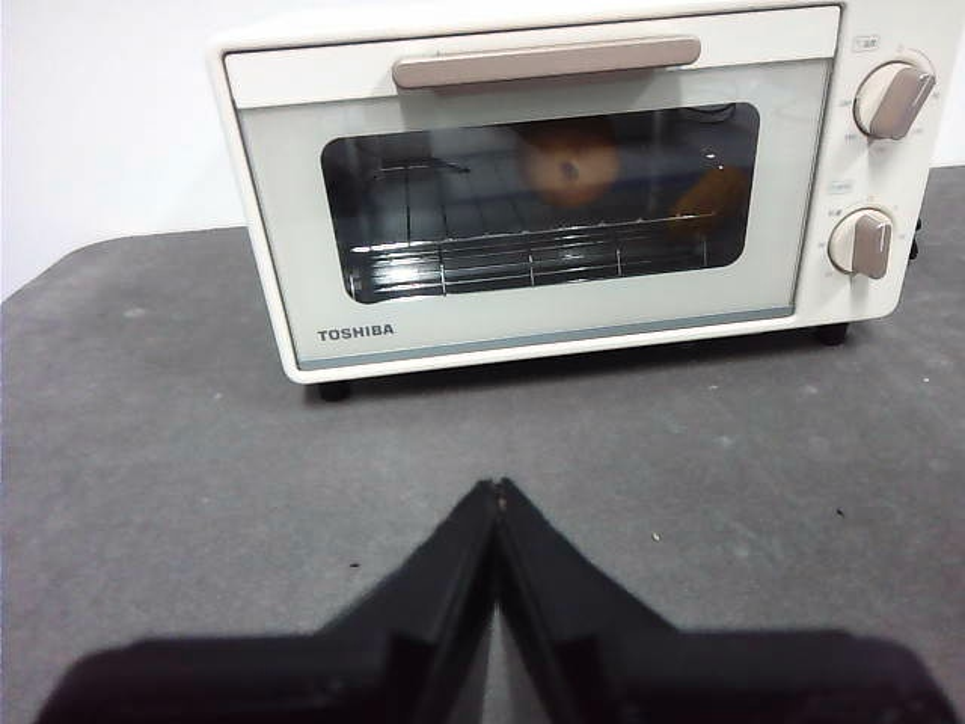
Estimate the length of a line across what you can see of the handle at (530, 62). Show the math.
Actual span ≈ 13.5 cm
Edges: (392, 75), (700, 48)
Span in the image = √((700 - 392)² + (75 - 48)²) = 309 px
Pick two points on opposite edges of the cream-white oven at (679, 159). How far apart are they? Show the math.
Actual span ≈ 35.0 cm
Edges: (245, 202), (935, 134)
Span in the image = √((935 - 245)² + (202 - 134)²) = 693 px
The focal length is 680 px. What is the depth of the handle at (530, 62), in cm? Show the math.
Distance from the camera = focal length · actual span / span in the image = 680 · 13.5 / 309 = 29.7 cm
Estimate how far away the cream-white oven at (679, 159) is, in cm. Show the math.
Distance from the camera = focal length · actual span / span in the image = 680 · 35.0 / 693 = 34.3 cm
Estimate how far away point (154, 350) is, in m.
0.497
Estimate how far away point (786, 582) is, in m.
0.274
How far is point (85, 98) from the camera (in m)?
0.682
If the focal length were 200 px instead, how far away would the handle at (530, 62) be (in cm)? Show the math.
Distance from the camera = focal length · actual span / span in the image = 200 · 13.5 / 309 = 8.7 cm
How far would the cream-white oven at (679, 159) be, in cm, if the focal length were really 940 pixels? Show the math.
Distance from the camera = focal length · actual span / span in the image = 940 · 35.0 / 693 = 47.5 cm
